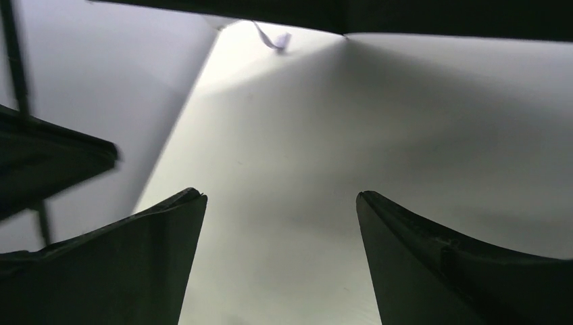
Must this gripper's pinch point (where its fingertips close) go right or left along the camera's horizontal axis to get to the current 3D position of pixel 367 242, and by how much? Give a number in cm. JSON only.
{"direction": "right", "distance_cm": 4.0}

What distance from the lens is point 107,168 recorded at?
0.608 ft

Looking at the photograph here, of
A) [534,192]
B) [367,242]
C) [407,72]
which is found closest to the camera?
[367,242]

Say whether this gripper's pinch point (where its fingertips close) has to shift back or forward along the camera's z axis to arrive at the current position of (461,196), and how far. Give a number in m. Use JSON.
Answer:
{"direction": "forward", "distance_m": 0.141}

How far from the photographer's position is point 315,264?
353mm

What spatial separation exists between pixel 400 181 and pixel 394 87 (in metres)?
0.14

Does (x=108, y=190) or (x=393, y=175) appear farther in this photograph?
(x=108, y=190)

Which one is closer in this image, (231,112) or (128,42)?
(231,112)

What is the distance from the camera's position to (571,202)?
240mm

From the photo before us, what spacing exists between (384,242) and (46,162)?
18.9 cm

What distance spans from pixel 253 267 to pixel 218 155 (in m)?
0.25

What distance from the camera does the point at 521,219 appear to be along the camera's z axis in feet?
0.83

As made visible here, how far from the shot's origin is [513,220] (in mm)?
257

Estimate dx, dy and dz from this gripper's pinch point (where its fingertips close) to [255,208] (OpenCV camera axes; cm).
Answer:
(-4.3, 5.6, 30.6)

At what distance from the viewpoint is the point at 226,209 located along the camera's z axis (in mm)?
495

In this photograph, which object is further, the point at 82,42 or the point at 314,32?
the point at 82,42

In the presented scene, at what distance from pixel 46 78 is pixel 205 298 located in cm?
55.3

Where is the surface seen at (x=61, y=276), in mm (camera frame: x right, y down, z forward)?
(-42, 22, 54)

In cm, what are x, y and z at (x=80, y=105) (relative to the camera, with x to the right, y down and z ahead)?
(-45.3, -12.3, 64.1)

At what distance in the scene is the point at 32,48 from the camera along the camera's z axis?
577 mm

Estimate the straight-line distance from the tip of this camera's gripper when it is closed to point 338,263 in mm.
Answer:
222

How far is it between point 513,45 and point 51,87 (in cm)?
79.6

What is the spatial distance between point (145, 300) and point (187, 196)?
5.2 centimetres

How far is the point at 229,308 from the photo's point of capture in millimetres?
401

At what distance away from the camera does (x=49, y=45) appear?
1.956ft

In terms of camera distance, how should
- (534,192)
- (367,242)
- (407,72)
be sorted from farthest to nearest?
(407,72) → (534,192) → (367,242)

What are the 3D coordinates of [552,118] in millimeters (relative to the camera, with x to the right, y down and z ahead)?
(255, -40, 274)
